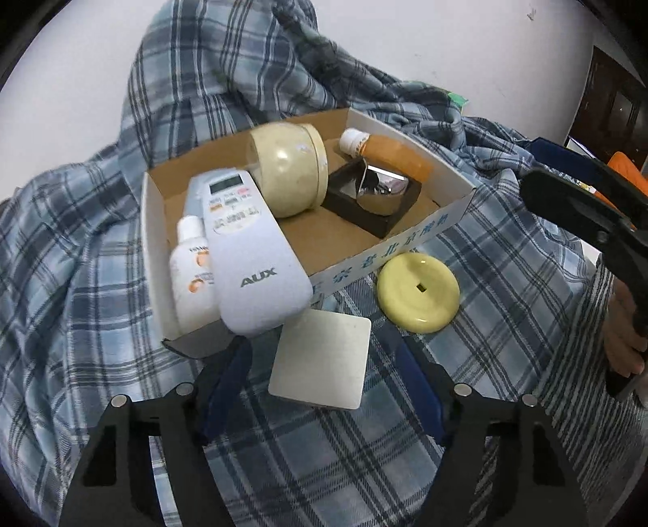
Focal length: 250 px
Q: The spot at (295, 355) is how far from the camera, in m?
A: Approximately 0.117 m.
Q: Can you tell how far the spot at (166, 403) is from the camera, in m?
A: 0.061 m.
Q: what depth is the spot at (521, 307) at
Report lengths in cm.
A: Approximately 15.3 cm.
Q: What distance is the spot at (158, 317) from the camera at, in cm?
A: 10.4 cm.
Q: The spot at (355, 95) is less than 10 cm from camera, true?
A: No.
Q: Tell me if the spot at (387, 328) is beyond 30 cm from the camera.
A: No.
